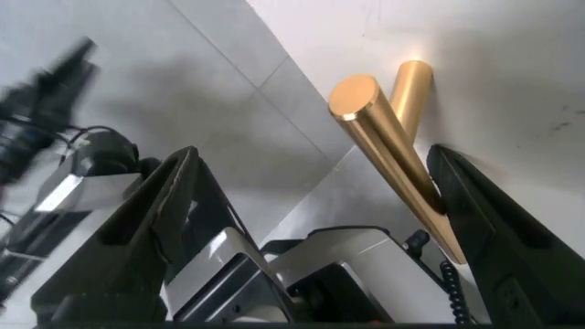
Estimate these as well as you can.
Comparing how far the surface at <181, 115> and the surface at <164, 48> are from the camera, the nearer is the surface at <164, 48>.
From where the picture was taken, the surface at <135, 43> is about 21 inches away.
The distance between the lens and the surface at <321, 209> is 35 inches.
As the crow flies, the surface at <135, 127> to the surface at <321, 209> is 21 inches.
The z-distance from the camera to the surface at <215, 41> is 23 inches.
